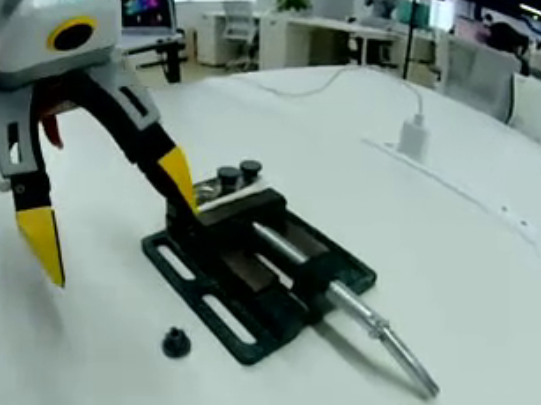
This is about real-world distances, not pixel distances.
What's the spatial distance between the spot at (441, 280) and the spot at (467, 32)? About 279.1 centimeters.
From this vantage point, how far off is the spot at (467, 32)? About 231.6 centimeters.
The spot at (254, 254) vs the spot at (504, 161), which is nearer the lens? The spot at (254, 254).
